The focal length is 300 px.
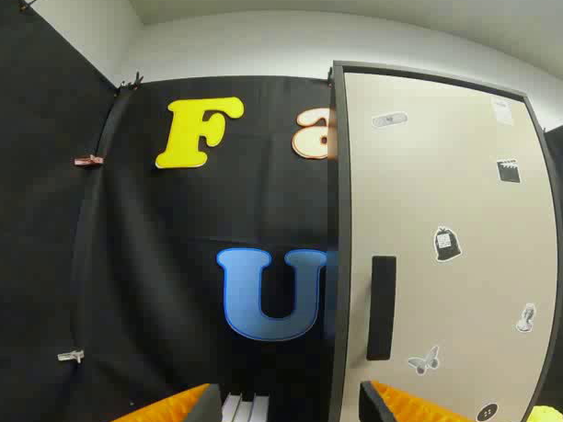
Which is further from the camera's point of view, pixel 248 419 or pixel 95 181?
pixel 95 181

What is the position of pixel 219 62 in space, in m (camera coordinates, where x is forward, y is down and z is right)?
(1.128, -0.740, -0.273)

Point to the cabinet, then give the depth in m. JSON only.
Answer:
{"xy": [447, 262], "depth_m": 0.353}

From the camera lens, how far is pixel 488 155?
384 mm

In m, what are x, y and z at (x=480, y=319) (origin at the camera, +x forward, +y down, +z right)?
(0.326, 0.165, 0.284)

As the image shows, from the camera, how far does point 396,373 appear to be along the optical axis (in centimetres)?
32.5

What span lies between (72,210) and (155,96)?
1.870 ft

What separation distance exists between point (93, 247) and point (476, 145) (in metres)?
1.057

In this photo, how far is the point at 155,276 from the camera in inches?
33.82

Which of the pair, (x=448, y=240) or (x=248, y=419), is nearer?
(x=448, y=240)

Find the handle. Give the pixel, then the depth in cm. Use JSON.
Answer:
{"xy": [381, 308], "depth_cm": 32.8}

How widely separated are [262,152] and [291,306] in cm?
57.0

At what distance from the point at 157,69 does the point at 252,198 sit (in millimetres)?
846

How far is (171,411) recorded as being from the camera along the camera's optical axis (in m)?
0.096

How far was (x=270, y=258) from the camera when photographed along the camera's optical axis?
88.2 centimetres

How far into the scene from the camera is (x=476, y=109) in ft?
1.336

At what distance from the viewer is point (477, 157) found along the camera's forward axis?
0.385m

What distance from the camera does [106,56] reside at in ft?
3.224

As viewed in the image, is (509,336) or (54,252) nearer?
(509,336)
